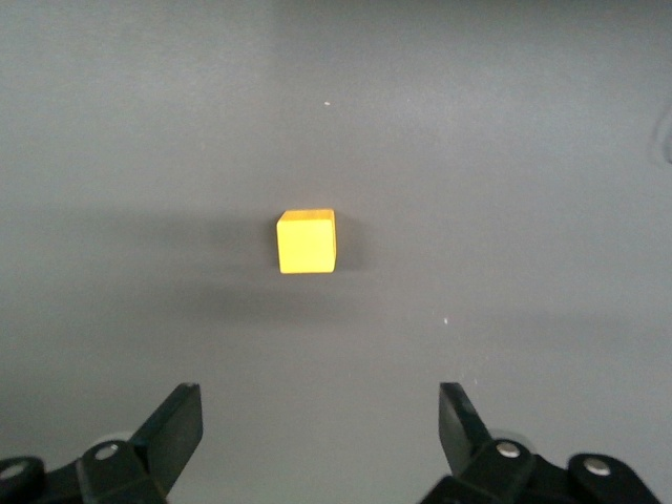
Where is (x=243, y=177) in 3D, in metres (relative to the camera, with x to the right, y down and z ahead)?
(-0.096, -0.076, 0.407)

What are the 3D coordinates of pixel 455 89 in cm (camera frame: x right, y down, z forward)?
(10.9, -15.3, 37.9)

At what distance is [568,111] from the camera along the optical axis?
381 millimetres

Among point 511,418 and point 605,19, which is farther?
point 511,418

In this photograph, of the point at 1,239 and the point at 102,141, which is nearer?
the point at 102,141

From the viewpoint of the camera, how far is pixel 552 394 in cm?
46.9

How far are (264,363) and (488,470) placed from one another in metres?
0.397

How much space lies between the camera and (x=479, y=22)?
0.362 metres

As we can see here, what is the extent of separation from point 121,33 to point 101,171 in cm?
13.2

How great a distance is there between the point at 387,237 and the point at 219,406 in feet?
0.935

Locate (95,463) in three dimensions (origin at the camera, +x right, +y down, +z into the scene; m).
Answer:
(-0.061, 0.052, 0.100)

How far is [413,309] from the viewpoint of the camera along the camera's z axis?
17.43 inches

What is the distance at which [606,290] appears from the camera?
0.431 metres

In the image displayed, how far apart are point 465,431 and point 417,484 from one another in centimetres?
46.7

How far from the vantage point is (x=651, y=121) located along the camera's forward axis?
382 mm

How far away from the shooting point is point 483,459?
3.98 inches

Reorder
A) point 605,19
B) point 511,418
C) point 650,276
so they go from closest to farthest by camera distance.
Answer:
1. point 605,19
2. point 650,276
3. point 511,418

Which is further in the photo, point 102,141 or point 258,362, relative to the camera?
point 258,362

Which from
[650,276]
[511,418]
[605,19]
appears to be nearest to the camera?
[605,19]

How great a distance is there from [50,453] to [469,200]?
23.34 inches

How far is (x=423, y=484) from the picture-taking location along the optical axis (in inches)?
20.06

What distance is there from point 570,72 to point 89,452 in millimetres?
444

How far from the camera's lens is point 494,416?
47.9 cm
